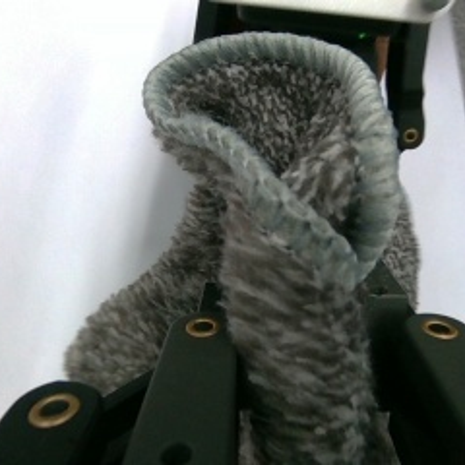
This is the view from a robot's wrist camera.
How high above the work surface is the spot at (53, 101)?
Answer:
0 mm
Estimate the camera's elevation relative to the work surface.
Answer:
211 mm
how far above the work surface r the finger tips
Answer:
102 mm
